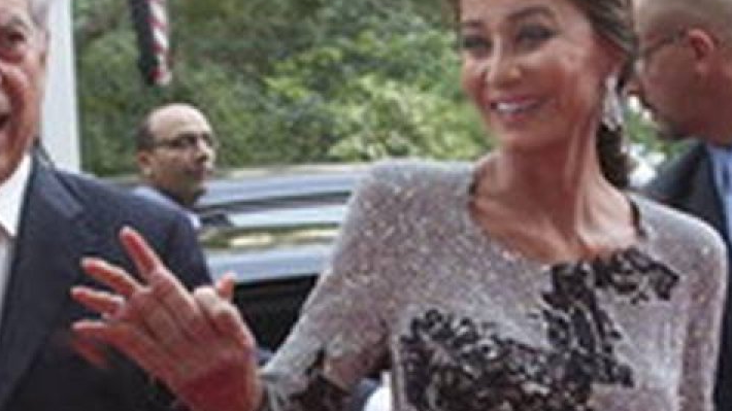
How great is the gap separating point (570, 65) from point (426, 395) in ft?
1.82

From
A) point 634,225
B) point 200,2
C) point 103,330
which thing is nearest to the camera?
point 103,330

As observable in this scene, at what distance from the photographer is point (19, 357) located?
3.06 m

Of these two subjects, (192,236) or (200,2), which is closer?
(192,236)

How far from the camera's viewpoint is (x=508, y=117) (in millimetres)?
3363

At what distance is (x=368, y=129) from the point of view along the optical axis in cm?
2556

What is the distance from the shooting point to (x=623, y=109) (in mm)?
3668

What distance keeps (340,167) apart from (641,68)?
290 centimetres

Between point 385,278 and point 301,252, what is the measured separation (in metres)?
1.90

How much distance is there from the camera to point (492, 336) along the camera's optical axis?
326cm

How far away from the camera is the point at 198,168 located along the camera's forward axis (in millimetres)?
8614

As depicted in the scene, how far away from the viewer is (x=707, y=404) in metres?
3.47

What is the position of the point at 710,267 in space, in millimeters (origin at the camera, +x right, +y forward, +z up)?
(545, 3535, -98)

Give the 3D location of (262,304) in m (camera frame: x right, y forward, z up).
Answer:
(-0.24, 5.04, -0.23)

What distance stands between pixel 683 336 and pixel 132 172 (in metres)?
17.5

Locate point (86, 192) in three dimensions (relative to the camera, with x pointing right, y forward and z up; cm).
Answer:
(-42, 327, 2)

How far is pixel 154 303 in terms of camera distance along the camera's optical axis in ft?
9.68

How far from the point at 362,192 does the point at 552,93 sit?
1.07ft

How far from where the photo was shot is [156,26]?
1110 centimetres

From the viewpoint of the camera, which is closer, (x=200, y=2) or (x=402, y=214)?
(x=402, y=214)

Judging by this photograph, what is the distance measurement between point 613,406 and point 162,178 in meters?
5.43

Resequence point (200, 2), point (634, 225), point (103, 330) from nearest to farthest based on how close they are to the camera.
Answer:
point (103, 330) → point (634, 225) → point (200, 2)
